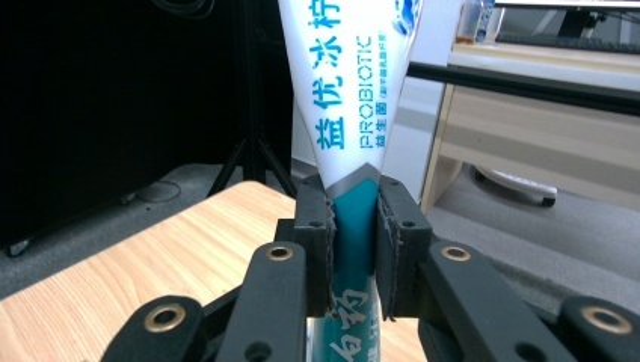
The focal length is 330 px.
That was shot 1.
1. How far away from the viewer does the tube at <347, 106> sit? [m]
0.09 meters from the camera.
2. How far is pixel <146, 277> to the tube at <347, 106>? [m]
It's about 0.36 meters.
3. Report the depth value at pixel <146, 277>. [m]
0.36 meters, roughly.
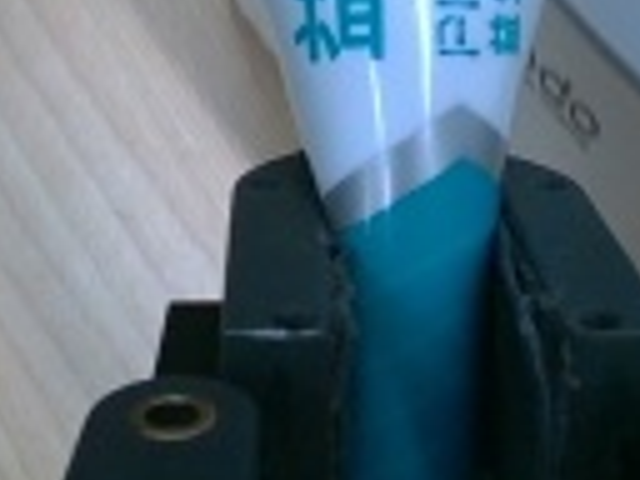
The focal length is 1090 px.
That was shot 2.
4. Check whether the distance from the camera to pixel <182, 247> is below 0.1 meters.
nope
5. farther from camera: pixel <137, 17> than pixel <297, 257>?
yep
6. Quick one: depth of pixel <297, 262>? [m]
Its depth is about 0.09 meters.
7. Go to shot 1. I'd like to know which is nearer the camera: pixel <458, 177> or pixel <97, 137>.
The closer one is pixel <97, 137>.
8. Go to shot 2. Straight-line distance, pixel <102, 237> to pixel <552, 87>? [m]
Estimated: 0.13 meters.
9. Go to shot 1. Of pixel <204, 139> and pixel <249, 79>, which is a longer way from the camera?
The farther one is pixel <204, 139>.
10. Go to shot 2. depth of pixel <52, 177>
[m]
Estimated at 0.26 meters.
